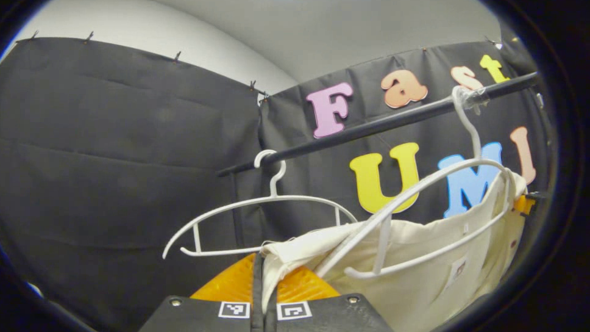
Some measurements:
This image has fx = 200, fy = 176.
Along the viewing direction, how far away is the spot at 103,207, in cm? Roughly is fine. It's 45 centimetres away.
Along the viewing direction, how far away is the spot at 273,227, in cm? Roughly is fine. It's 103 centimetres away.
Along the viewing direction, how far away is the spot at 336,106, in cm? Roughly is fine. It's 110 centimetres away.
